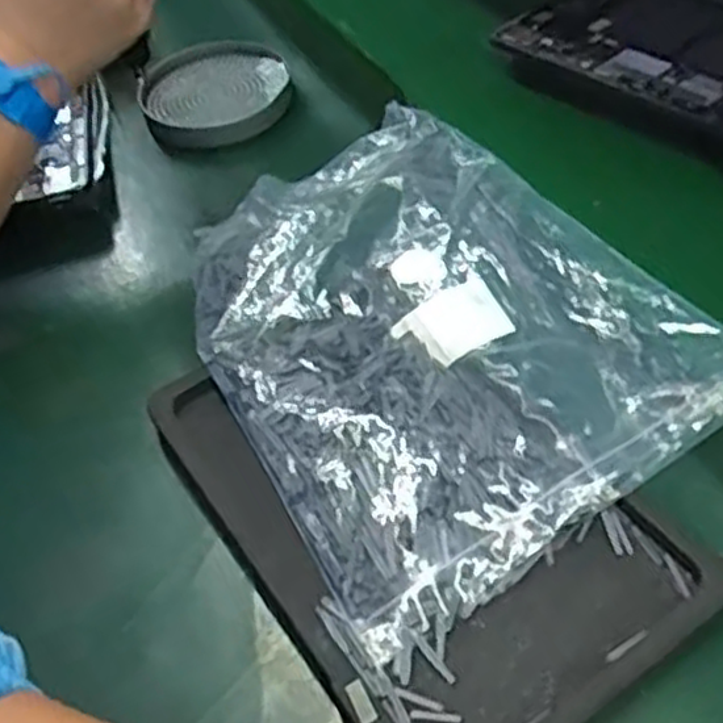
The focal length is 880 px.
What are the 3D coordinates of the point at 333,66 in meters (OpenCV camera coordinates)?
(-0.021, -0.223, 0.656)

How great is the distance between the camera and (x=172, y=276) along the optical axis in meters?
0.55

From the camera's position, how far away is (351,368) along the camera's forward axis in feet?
1.45

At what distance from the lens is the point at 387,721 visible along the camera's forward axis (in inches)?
13.51

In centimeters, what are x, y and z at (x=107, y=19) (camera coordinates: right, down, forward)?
(-14.3, -19.3, 48.4)

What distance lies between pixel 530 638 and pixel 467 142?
317mm

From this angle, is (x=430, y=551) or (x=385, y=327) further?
(x=385, y=327)

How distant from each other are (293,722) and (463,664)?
7.2cm

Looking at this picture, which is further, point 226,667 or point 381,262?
point 381,262

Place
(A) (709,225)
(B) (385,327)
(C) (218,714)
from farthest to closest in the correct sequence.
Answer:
(A) (709,225), (B) (385,327), (C) (218,714)

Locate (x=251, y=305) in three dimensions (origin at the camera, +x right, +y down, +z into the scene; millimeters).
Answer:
(-58, -30, 466)

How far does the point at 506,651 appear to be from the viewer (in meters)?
0.36

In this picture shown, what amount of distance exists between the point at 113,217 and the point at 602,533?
38.2 centimetres

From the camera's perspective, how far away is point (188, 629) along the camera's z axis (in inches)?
15.53

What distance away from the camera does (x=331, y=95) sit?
65.3 centimetres

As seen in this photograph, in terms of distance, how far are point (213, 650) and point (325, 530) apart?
70 millimetres

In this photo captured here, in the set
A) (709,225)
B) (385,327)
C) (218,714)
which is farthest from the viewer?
(709,225)

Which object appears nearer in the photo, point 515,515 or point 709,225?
point 515,515

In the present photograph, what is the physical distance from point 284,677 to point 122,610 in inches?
3.29

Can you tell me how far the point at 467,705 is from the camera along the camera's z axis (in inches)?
13.75

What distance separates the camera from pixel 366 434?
1.346 feet

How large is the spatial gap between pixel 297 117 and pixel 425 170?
0.15 meters

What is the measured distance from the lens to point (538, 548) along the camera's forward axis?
377mm
